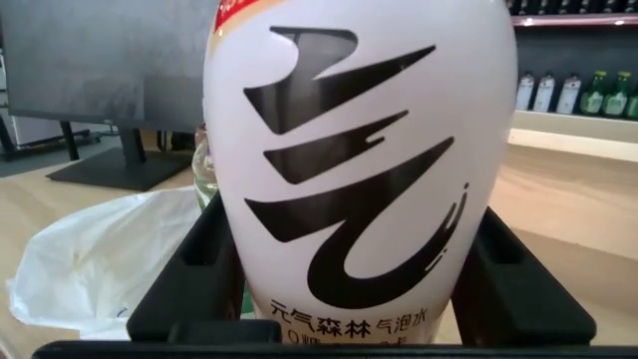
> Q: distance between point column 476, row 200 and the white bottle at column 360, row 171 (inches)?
1.1 in.
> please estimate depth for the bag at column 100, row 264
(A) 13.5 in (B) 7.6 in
A
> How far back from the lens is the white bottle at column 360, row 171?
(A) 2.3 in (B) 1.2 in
A
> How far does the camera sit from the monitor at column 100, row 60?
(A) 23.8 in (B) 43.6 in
A
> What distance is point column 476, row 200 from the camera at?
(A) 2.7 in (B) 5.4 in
A
